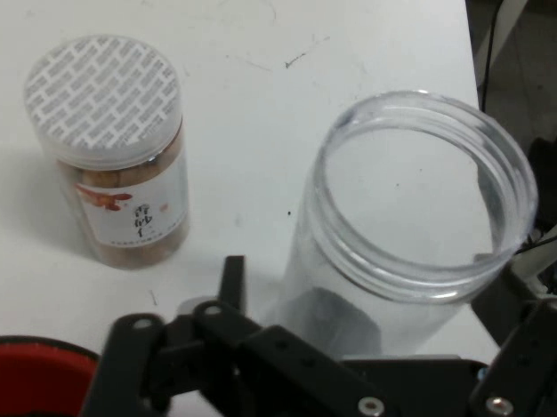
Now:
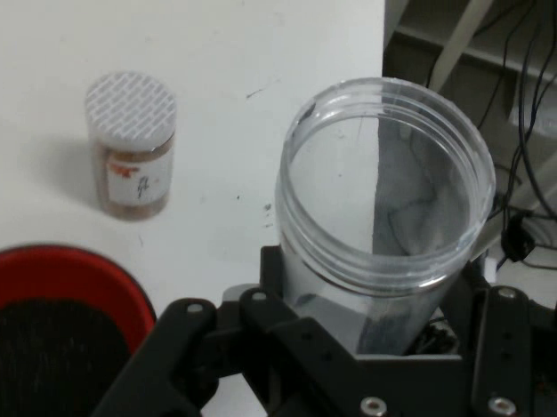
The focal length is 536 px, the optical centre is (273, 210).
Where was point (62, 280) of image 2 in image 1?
[28, 389]
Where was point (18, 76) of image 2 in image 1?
out of view
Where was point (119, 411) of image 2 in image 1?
on the gripper
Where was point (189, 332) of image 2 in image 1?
on the gripper
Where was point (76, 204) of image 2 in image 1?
[54, 252]
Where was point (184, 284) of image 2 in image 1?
hidden
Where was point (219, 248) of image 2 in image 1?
[271, 295]
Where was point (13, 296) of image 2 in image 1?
out of view
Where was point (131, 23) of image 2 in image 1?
out of view
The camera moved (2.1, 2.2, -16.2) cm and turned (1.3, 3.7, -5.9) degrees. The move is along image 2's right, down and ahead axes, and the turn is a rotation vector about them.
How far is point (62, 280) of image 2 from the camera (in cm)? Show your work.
Same point in image 1: (28, 389)
Lens distortion: small
Corrected for the turn = (28, 389) rotated by (-1.3, -3.7, 5.9) degrees = (-36, 380)
Parallax in y = 380 - 280 = 100 px
Pixels from centre = 380 - 210 = 170 px
Depth = (focal length * move down - pixels from centre * move ahead) / parallax = (536 * 2.2 - 170 * (-16.2)) / 100 = (1179.2 - (-2754)) / 100 = 3933.2 / 100 = 39.3 cm
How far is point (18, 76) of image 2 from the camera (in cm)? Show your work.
Same point in image 1: out of view, so can't triangulate
Depth ~ 52.5 cm
